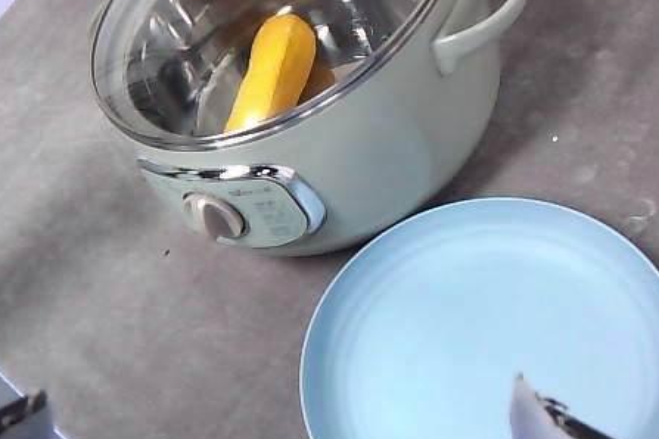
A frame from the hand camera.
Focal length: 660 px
Q1. What's the remaining forward stroke to the plate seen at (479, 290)? (Unit: mm)
A1. about 244 millimeters

Q2. Is the plate further left than the gripper is?
A2. no

